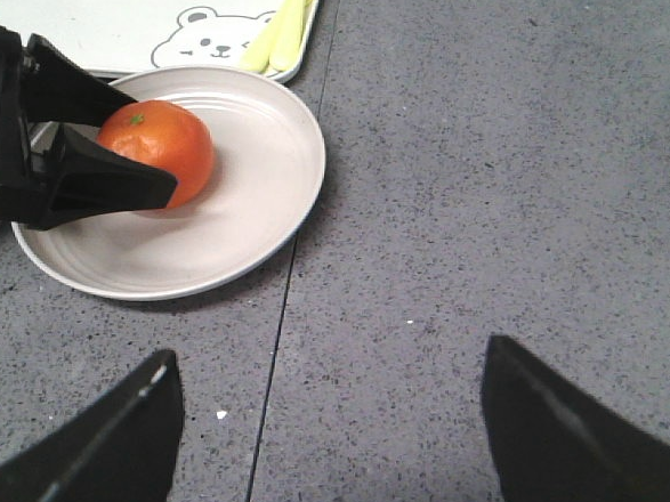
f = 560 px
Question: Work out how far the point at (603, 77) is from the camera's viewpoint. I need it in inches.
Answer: 17 inches

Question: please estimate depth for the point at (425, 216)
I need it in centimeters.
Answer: 36 centimeters

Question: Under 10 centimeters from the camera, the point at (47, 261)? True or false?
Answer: False

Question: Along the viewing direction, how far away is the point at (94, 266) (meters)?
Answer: 0.34 meters

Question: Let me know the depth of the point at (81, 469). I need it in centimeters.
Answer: 7 centimeters

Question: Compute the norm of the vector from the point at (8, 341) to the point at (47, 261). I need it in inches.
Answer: 2 inches

